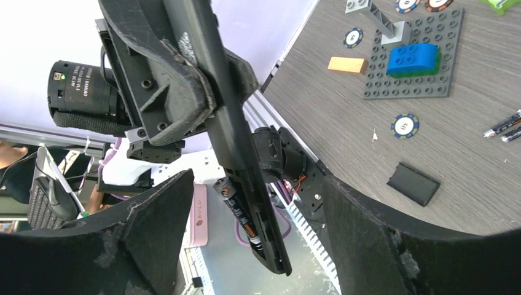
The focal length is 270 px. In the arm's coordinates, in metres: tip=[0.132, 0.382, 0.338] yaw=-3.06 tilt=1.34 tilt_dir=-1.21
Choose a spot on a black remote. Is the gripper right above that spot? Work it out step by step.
Black remote: at (236, 144)
Where the gripper would land: (256, 178)
Gap right in the image ≈ 0.019 m (measured parallel to the ground, though from here the point appears left of the landing spot)
Gap up in the image ≈ 0.008 m
Image right, in the arm's axes = (cos(yaw), sin(yaw)) = (cos(-3.06), sin(-3.06)) = (-0.997, -0.082)
Image up, in the arm's axes = (-sin(yaw), cos(yaw)) = (0.082, -0.997)
Move = gap right · image right + gap up · image up = 0.019 · (-0.997, -0.082) + 0.008 · (0.082, -0.997) = (-0.018, -0.010) m
Target = tip + move = (0.132, 0.382) + (-0.018, -0.010) = (0.114, 0.372) m
Distance to move = √((-0.018)² + (-0.010)²) = 0.021 m
Lined up (within 0.02 m)? 0.021 ≥ 0.02, so no
